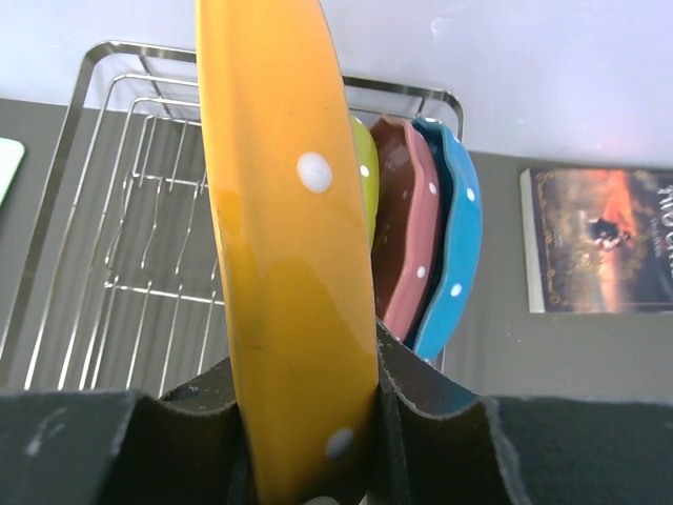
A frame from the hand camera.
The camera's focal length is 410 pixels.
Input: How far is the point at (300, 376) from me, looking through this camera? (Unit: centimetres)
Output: 6.4
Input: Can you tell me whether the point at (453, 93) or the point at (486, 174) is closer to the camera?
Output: point at (453, 93)
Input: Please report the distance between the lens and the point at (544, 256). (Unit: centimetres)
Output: 40.0
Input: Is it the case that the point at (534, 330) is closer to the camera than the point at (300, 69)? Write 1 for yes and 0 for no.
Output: 0
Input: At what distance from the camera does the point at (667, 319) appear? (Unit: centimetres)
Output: 41.3
